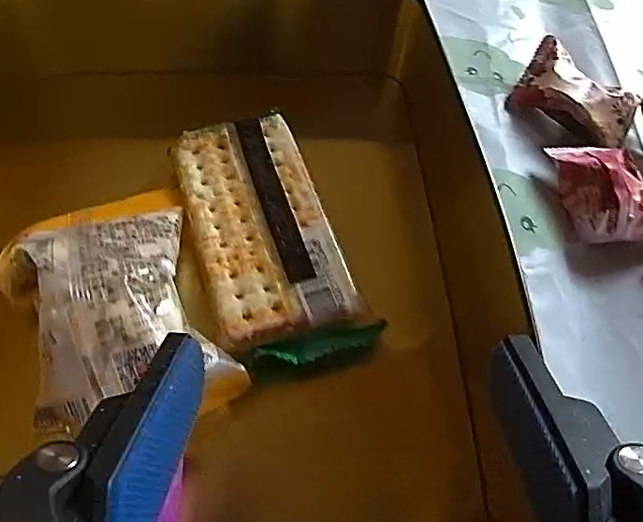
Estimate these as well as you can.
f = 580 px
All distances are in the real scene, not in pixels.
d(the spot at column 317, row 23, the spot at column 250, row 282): 125 mm.
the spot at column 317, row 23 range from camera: 240 mm.
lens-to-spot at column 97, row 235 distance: 178 mm.
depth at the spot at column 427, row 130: 230 mm.
